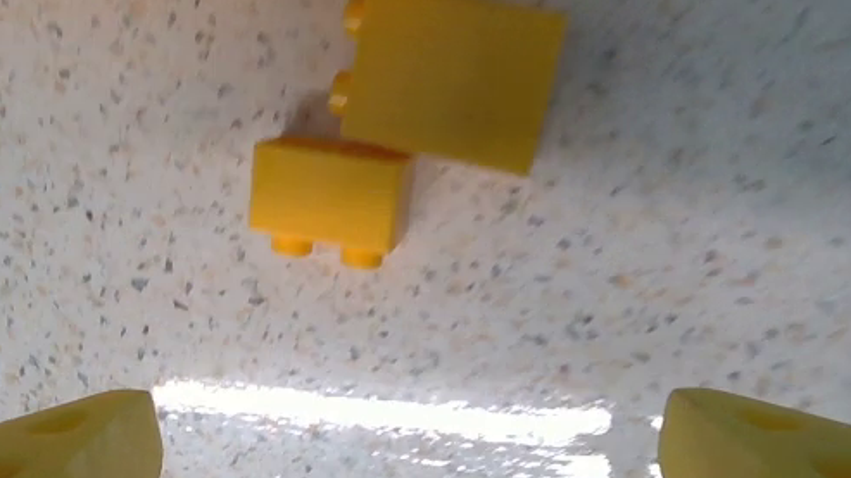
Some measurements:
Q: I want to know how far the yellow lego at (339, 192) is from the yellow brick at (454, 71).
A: 3.4 centimeters
